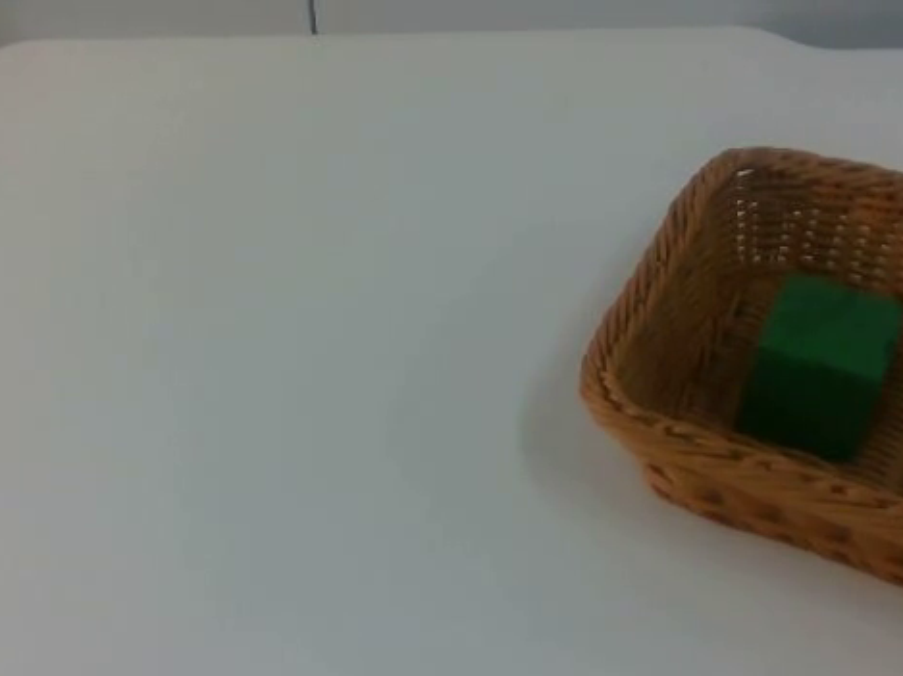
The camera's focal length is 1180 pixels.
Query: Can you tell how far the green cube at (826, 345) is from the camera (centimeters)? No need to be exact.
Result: 46
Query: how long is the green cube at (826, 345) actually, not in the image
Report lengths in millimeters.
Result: 68
